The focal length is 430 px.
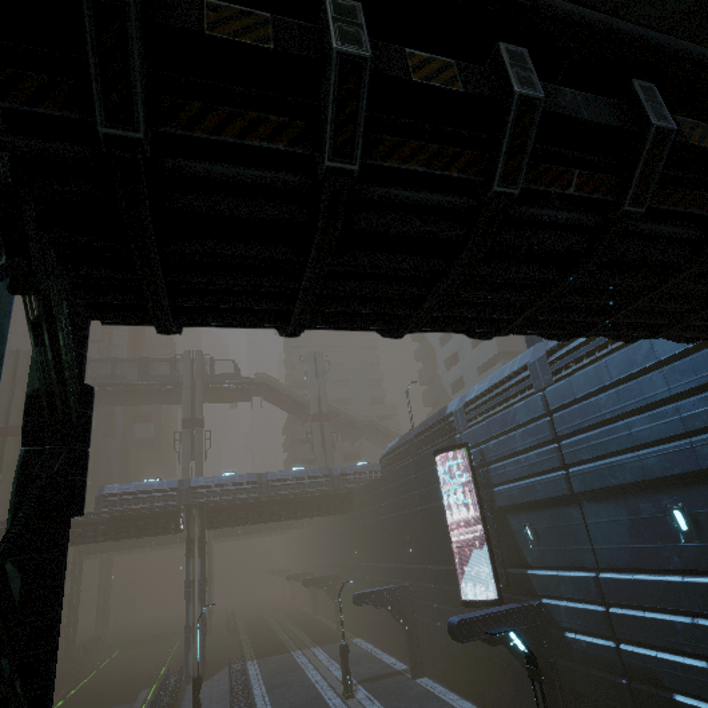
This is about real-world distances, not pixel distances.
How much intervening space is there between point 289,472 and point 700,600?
29737 millimetres

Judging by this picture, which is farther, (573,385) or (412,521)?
(412,521)

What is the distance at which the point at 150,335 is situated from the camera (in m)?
77.4

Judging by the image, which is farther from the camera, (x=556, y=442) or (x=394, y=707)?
(x=394, y=707)

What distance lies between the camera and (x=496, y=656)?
1702cm

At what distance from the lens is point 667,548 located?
1072cm

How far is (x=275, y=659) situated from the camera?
31.8 metres

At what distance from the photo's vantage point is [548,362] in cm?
1525

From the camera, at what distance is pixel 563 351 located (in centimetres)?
1460

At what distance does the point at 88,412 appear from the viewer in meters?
4.38

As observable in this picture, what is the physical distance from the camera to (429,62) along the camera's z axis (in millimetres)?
3205

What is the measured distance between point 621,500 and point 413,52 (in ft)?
43.3

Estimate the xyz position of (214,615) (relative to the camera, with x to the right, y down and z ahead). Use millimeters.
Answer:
(-20553, 38797, 60923)

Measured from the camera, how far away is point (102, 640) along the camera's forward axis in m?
49.5

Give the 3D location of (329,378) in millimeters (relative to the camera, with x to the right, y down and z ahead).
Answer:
(-3885, 4318, 68519)

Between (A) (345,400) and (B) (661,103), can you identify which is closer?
(B) (661,103)

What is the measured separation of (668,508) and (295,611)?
184ft

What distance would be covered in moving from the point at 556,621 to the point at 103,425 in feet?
191

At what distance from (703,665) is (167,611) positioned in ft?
292

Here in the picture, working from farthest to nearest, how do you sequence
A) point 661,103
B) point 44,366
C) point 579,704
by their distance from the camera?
1. point 579,704
2. point 44,366
3. point 661,103

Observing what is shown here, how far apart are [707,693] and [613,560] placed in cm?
341

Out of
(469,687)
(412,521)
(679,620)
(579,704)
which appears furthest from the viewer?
(412,521)

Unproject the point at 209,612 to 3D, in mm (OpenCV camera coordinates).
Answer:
(-16310, 29350, 46593)
